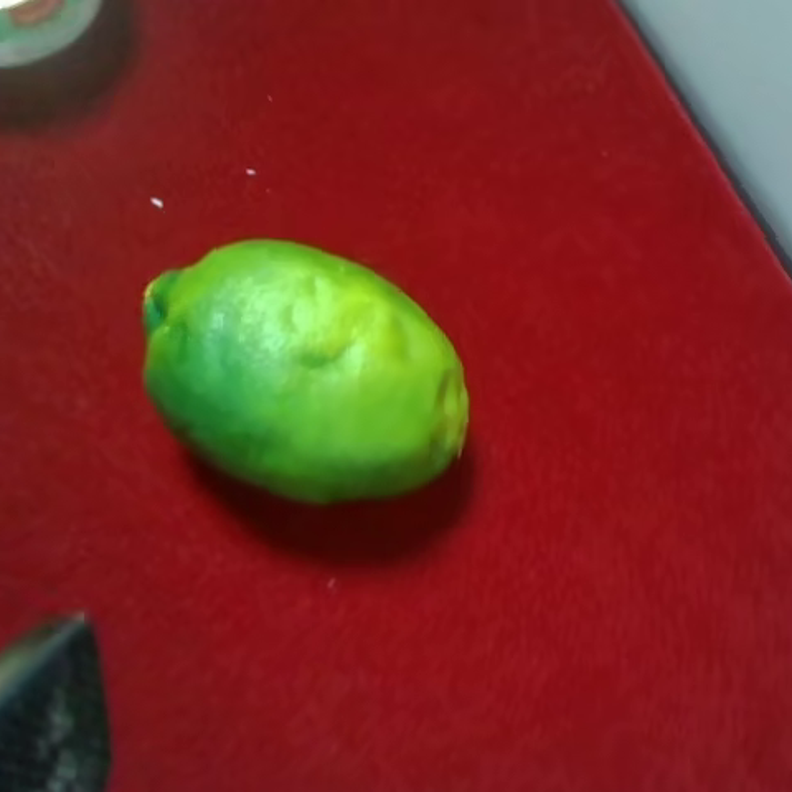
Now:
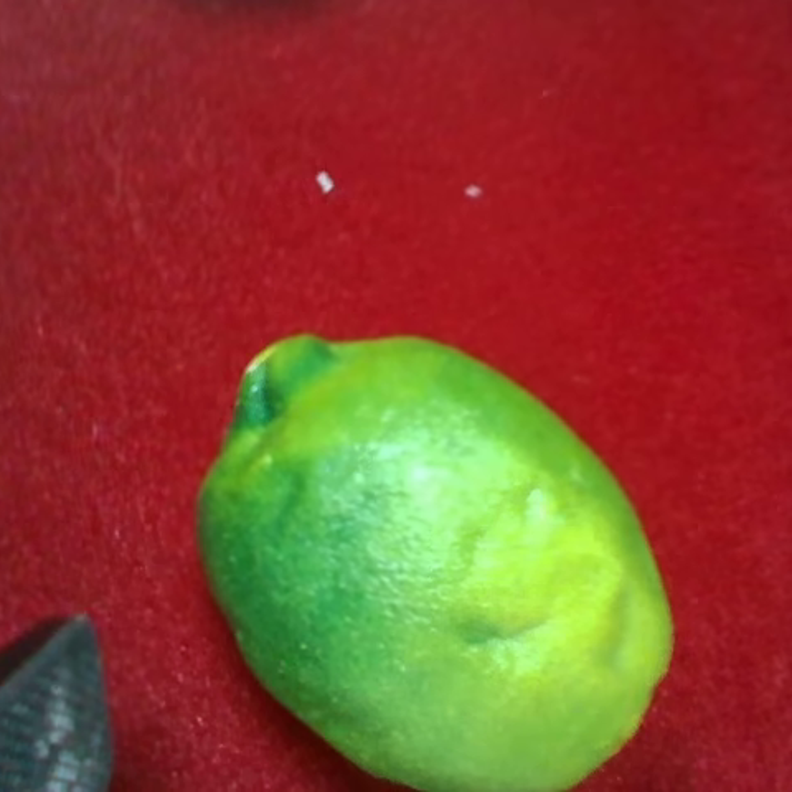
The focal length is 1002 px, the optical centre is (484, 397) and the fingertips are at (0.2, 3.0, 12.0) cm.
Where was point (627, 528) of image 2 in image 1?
[389, 290]
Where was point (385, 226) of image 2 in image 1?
[206, 213]
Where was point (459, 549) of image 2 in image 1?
[283, 318]
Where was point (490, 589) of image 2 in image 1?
[309, 334]
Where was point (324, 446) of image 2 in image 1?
[191, 302]
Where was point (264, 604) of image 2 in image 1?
[193, 400]
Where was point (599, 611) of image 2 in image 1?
[382, 329]
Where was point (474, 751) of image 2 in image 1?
[342, 428]
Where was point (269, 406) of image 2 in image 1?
[161, 311]
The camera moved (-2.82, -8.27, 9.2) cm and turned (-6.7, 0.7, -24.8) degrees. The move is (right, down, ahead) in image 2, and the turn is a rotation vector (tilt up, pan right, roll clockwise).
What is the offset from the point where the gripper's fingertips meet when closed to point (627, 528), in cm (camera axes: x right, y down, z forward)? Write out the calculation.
In image 1: (389, 290)
Lens distortion: small
Without the rotation = (389, 290) rotated by (6.7, -0.7, 24.8) degrees = (455, 139)
Shift in y = 139 - 528 = -389 px
Pixels from centre = 139 - 397 = -258 px
Depth = (focal length × move down - pixels from centre × move ahead) / shift = (1002 × (-8.27) - (-258) × 9.2) / (-389) = (-8286.54 - (-2373.6)) / (-389) = -5912.94 / (-389) = 15.2 cm
Right of the camera = (x - centre x) × depth / focal length = (627 - 484) × 15.2 / 1002 = 2.2 cm
Down from the camera = (y - centre y) × depth / focal length = (528 - 397) × 15.2 / 1002 = 2.0 cm
Offset = (right, down, depth) - fingertips = (2.2, 2.0, 15.2) - (0.2, 3.0, 12.0) = (2.0, -1.0, 3.2) cm
Between the fingers? no
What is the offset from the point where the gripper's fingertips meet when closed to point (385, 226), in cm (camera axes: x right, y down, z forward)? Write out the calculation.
In image 1: (206, 213)
Lens distortion: small
Without the rotation = (206, 213) rotated by (6.7, -0.7, 24.8) degrees = (316, -16)
Shift in y = -16 - 226 = -242 px
Pixels from centre = -16 - 397 = -413 px
Depth = (focal length × move down - pixels from centre × move ahead) / shift = (1002 × (-8.27) - (-413) × 9.2) / (-242) = (-8286.54 - (-3799.6)) / (-242) = -4486.94 / (-242) = 18.5 cm
Right of the camera = (x - centre x) × depth / focal length = (385 - 484) × 18.5 / 1002 = -1.8 cm
Down from the camera = (y - centre y) × depth / focal length = (226 - 397) × 18.5 / 1002 = -3.2 cm
Offset = (right, down, depth) - fingertips = (-1.8, -3.2, 18.5) - (0.2, 3.0, 12.0) = (-2.0, -6.2, 6.5) cm
Between the fingers? no
